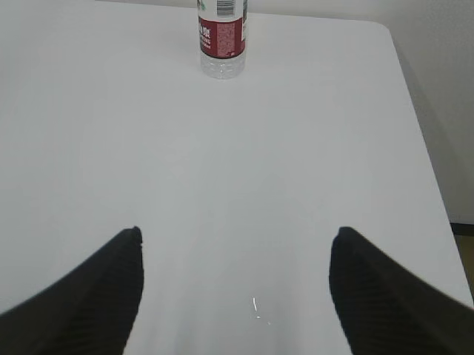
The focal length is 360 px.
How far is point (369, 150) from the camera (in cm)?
44.1
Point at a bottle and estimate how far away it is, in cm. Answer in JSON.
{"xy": [223, 18], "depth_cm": 43.4}
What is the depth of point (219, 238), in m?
0.363
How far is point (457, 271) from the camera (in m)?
0.349
